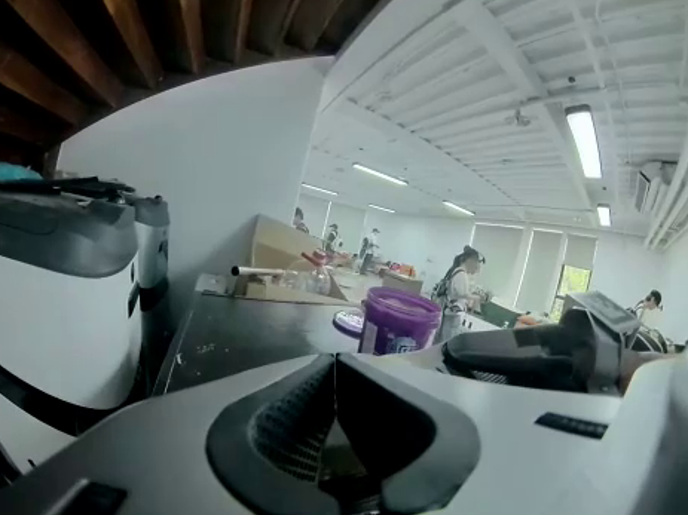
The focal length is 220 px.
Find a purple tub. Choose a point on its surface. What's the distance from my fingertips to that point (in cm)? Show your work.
Where the fingertips would meet: pixel (347, 349), depth ~ 11.0 cm
Purple tub: pixel (400, 318), depth ~ 38.7 cm
Forward = object depth - fingertip depth = 38.7 - 11.0 = 27.7 cm
Right of the fingertips ~ 11.6 cm
Down from the fingertips ~ 7.6 cm
Total distance = sqrt(forward**2 + right**2 + down**2) = sqrt(27.7**2 + 11.6**2 + 7.6**2) = 31.0 cm
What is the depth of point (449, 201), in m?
4.92
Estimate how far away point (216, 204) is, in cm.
140.5
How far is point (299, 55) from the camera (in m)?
1.34
